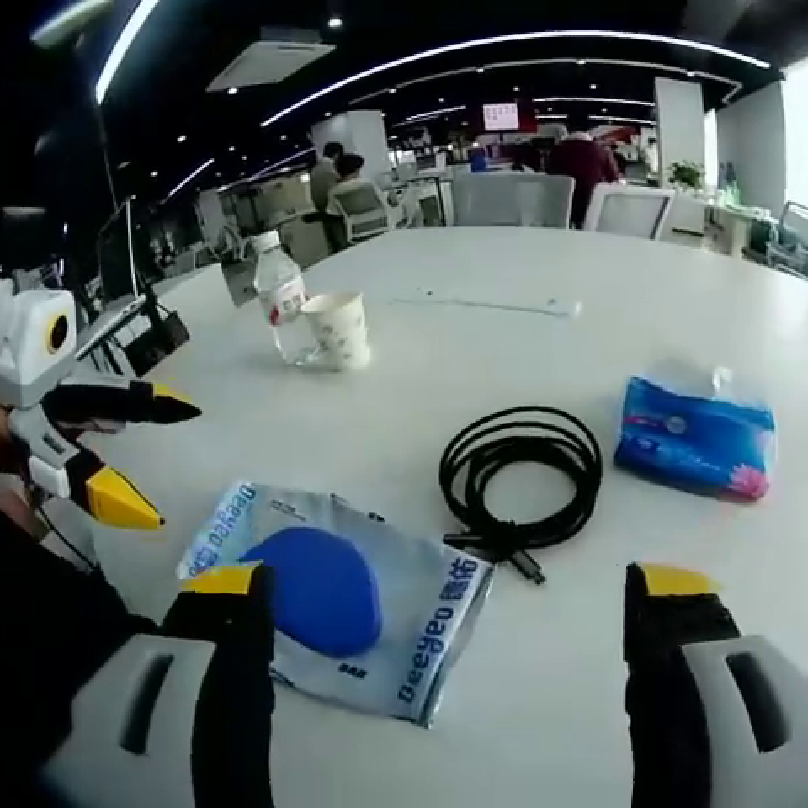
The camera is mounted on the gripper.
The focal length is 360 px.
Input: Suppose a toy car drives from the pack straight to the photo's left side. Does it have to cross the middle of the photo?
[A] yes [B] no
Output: A
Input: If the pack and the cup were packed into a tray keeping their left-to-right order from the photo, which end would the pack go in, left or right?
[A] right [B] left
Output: A
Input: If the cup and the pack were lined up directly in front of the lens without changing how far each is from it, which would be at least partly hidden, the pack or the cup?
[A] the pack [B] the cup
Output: B
